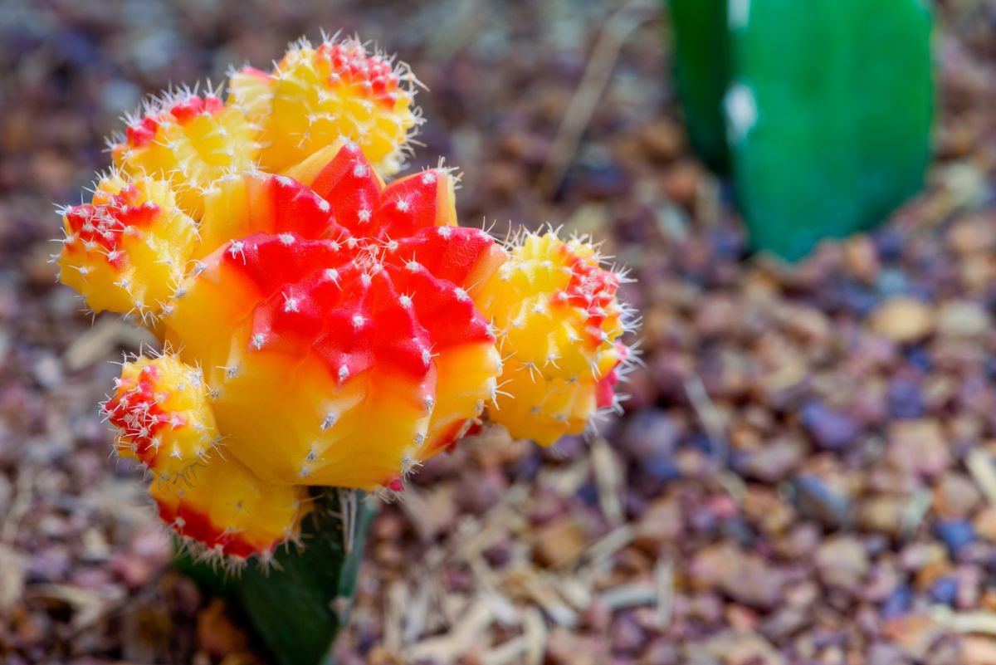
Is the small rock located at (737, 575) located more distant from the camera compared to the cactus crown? Yes
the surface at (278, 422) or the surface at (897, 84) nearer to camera The surface at (278, 422)
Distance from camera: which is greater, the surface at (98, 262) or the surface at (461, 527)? The surface at (461, 527)
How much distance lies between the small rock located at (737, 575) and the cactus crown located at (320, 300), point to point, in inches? Around 3 inches
